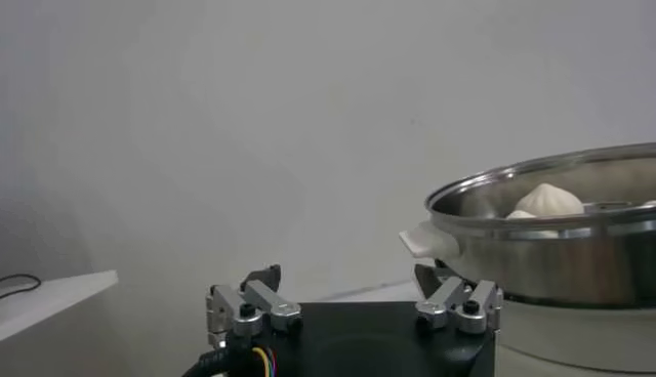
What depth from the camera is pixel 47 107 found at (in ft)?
2.232

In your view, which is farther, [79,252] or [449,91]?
[79,252]

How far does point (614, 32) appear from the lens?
637 mm

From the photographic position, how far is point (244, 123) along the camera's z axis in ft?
2.223

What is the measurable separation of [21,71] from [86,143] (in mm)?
187

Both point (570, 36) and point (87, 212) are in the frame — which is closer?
point (570, 36)

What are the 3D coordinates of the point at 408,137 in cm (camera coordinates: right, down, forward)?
(15.6, -10.8, 67.8)

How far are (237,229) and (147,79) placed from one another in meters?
0.352

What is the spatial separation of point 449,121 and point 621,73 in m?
0.340

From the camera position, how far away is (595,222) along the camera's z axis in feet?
0.772

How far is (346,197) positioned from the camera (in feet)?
2.293

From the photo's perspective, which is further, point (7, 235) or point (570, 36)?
point (7, 235)

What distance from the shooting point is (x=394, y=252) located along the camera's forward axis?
2.352 feet

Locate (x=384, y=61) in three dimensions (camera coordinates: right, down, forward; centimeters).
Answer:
(10.5, -25.3, 65.6)

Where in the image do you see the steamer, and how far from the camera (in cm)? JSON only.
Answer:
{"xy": [574, 256], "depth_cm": 24.4}

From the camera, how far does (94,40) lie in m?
0.659

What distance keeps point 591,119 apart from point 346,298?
612 millimetres

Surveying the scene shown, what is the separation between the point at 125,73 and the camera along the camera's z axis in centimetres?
66.7
